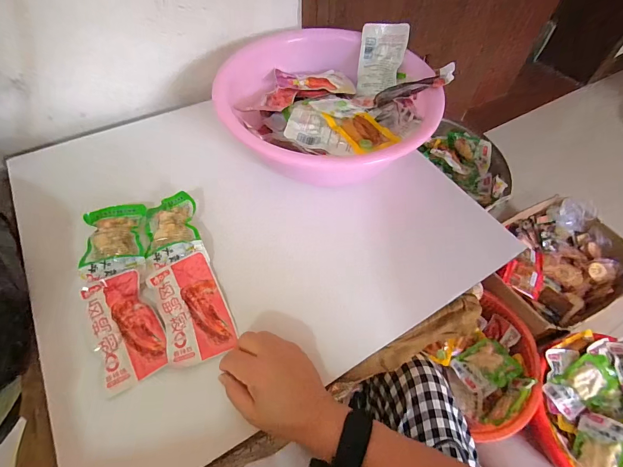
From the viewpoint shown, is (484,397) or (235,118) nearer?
(235,118)

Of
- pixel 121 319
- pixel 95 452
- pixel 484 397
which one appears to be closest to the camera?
pixel 95 452

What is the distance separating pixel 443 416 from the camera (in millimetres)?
420

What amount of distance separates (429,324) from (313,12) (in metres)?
0.608

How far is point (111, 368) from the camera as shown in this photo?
1.191 feet

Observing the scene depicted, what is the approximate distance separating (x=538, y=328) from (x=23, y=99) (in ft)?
3.624

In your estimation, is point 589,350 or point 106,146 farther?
point 589,350

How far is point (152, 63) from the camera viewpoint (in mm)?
559

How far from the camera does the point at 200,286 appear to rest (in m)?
0.421

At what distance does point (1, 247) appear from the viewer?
390 mm

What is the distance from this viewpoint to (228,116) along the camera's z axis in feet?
1.527

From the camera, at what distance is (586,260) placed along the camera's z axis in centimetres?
89.1

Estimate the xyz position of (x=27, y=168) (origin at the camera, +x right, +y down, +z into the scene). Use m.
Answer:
(-0.435, -0.100, 0.504)

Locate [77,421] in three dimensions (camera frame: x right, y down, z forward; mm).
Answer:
(-240, 192, 337)

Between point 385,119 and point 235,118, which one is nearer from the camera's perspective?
point 235,118

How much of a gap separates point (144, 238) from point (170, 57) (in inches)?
13.10

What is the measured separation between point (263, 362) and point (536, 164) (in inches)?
81.19

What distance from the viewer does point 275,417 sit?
1.033 ft

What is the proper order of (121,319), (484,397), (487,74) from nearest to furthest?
1. (121,319)
2. (484,397)
3. (487,74)

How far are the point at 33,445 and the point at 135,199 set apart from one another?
1.041 feet

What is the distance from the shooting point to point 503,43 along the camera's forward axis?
1.230 meters

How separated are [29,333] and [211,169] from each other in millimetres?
318

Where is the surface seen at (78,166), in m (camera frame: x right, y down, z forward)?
(-0.366, -0.105, 0.515)
